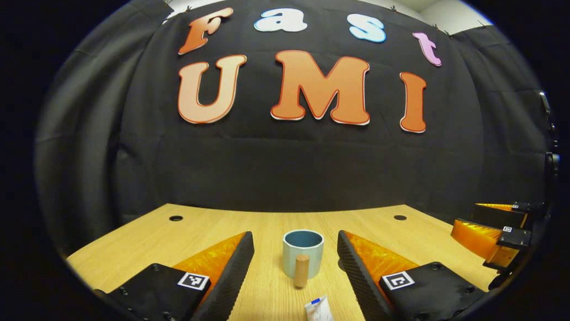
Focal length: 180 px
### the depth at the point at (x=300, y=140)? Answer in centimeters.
Approx. 63.9 cm

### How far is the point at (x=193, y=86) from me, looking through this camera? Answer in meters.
Approx. 0.602 m

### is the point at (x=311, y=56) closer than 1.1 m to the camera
Yes

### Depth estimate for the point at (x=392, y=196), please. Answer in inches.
Approx. 26.3 in

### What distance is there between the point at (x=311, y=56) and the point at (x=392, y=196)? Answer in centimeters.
Approx. 76.3 cm

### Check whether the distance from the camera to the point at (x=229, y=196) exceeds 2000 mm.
No

